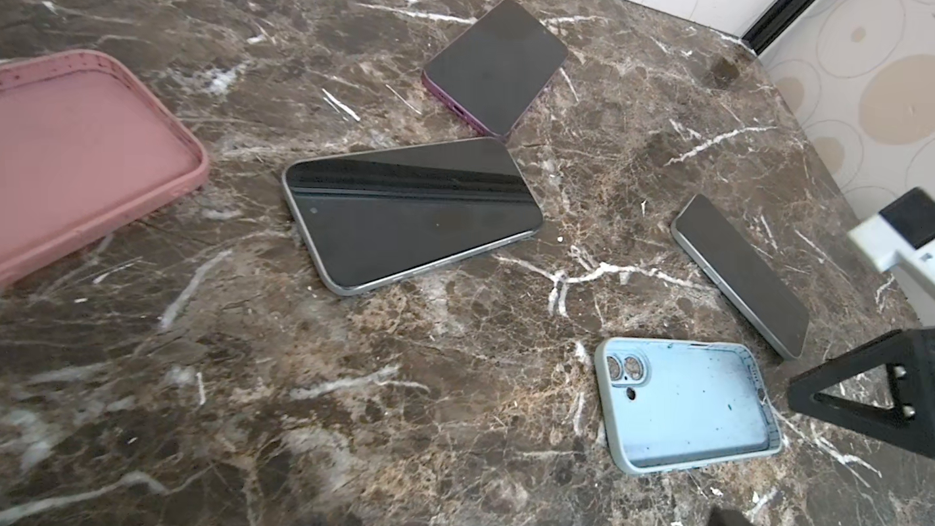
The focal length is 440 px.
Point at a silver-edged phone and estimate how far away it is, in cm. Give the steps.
Location: (740, 275)
Endpoints: (682, 208), (803, 342)
Span in pixels = √((803 − 682)² + (342 − 208)²) = 181 px
Actual span ≈ 14.8 cm
Distance = focal length × actual span / span in pixels = 440 × 14.8 / 181 = 36.0 cm
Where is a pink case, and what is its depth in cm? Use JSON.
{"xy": [29, 179], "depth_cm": 17.5}
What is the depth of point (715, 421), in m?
0.303
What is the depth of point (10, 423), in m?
0.147
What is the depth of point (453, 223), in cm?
25.6
